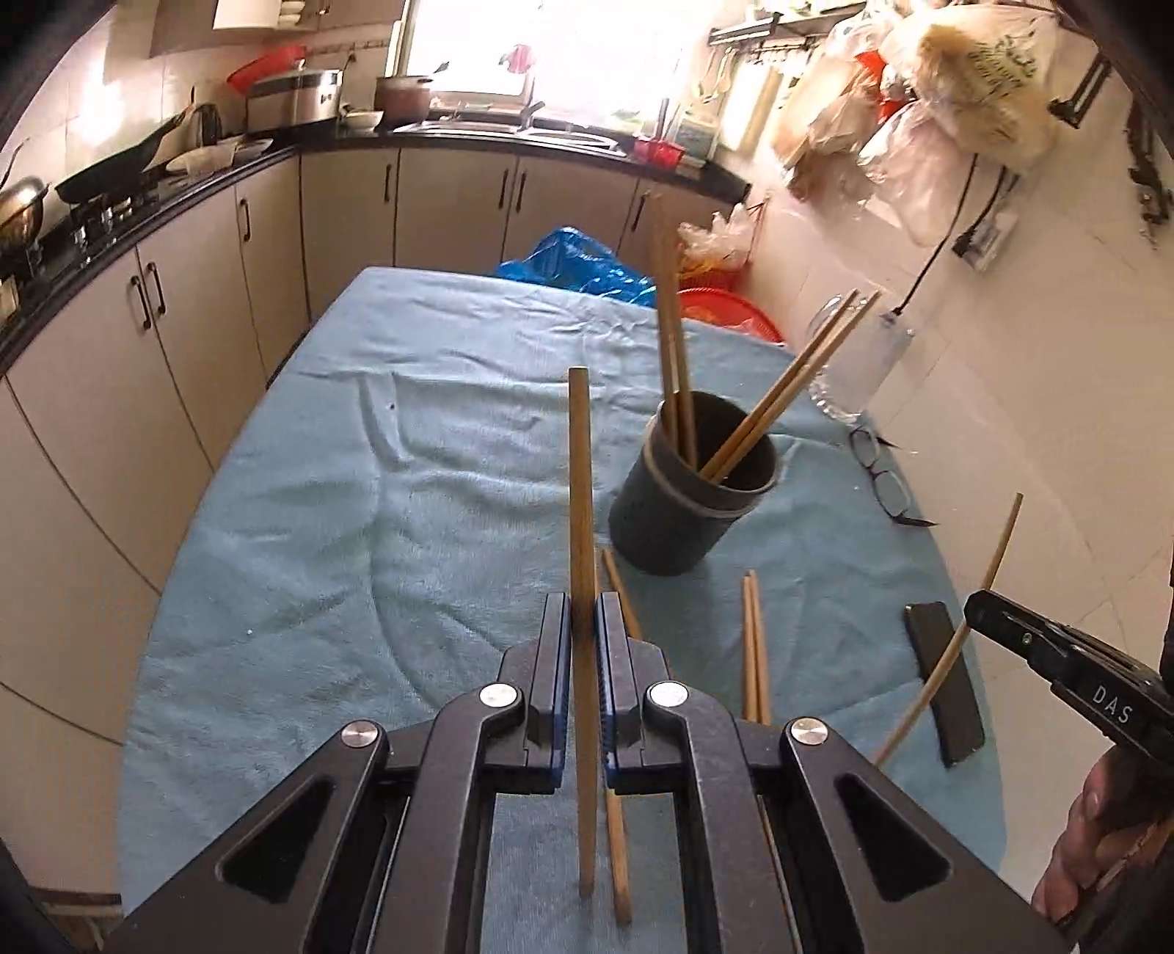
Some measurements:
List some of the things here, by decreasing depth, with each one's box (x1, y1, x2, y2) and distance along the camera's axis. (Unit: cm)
- white plastic bag: [678, 203, 754, 270]; 104.9 cm
- blue plastic bag: [494, 227, 655, 307]; 82.6 cm
- black eyeglasses: [849, 426, 936, 528]; 43.7 cm
- dark gray cylindrical holder: [609, 392, 778, 576]; 26.1 cm

